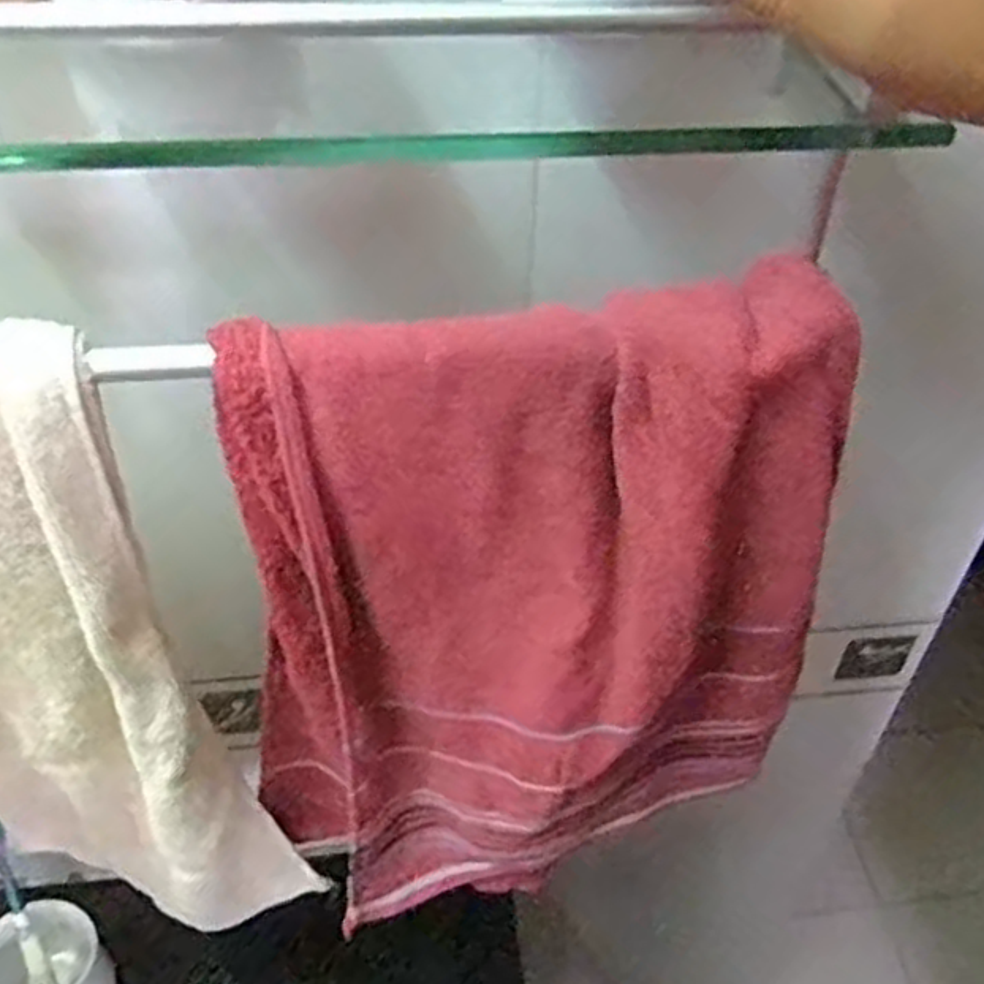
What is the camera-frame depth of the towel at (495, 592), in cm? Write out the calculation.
Edges: (537, 306), (533, 887)
Physical span across the view ≈ 26.0 cm
Apparent span = √((537 - 533)² + (887 - 306)²) = 581 px
Focal length ≈ 1030 px
Distance from the camera = focal length · physical span / apparent span = 1030 · 26.0 / 581 = 46.1 cm
